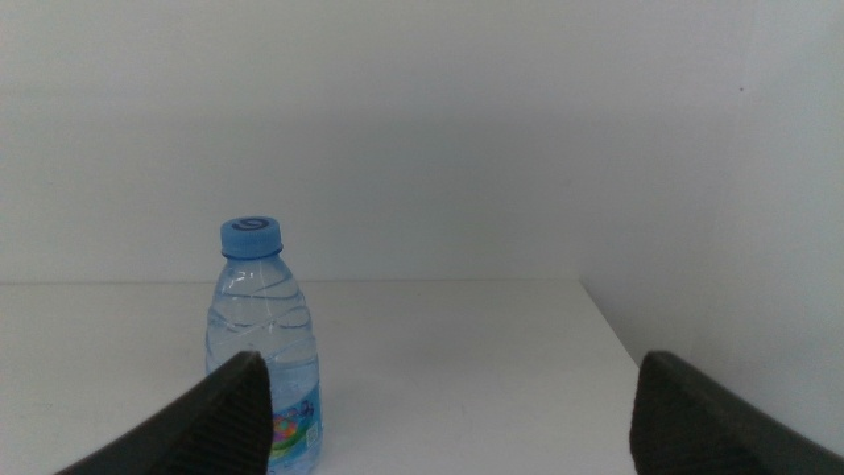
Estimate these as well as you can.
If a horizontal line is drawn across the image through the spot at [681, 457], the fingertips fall above it.
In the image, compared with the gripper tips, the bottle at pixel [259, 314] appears higher.
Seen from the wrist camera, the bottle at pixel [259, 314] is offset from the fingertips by 0.094 m to the left.
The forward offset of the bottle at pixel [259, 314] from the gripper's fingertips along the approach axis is 0.187 m.
